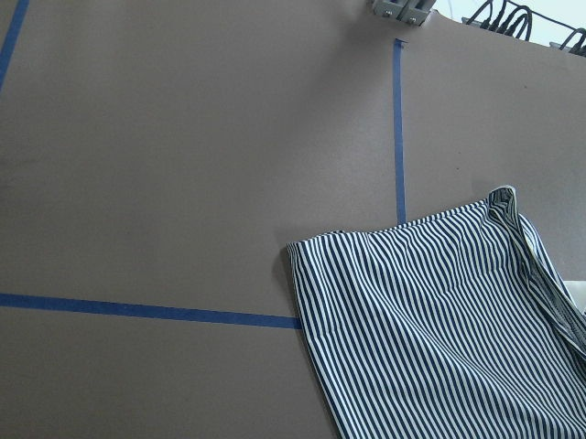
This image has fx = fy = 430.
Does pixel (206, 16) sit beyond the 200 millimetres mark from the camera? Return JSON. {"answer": true}
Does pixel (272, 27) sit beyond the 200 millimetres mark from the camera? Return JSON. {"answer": true}
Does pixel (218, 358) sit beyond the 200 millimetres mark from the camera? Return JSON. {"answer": true}
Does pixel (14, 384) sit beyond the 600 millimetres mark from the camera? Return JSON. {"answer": false}
